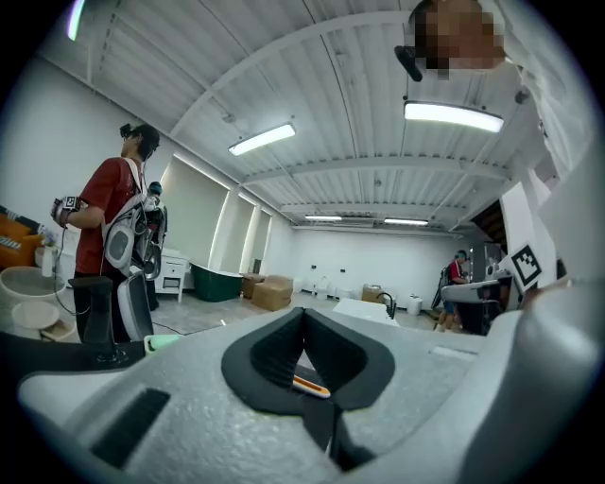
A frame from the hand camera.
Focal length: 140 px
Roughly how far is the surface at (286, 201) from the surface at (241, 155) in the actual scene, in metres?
2.20
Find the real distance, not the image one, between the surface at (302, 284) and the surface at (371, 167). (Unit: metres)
4.44
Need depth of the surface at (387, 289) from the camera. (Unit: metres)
4.06
